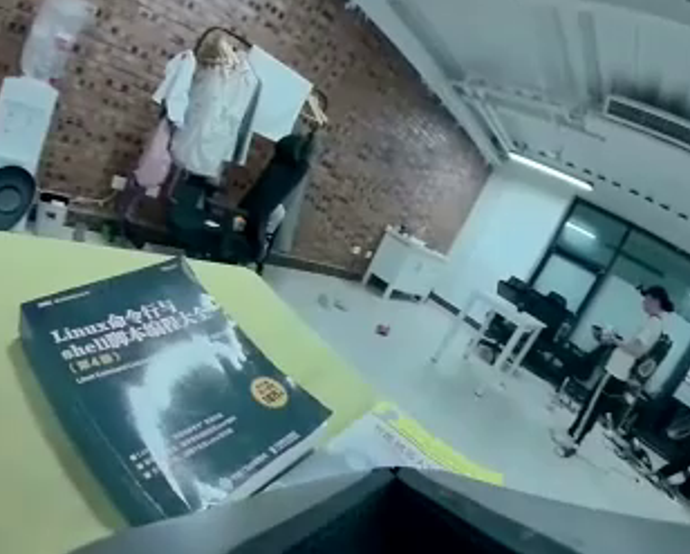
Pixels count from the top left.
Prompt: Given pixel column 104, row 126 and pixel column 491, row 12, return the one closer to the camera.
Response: Between pixel column 491, row 12 and pixel column 104, row 126, the nearer to the camera turns out to be pixel column 104, row 126.

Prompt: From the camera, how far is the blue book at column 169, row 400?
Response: The camera is separated from the blue book at column 169, row 400 by 0.8 ft.

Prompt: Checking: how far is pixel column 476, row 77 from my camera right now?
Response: Measured from the camera, pixel column 476, row 77 is 11.5 ft away.

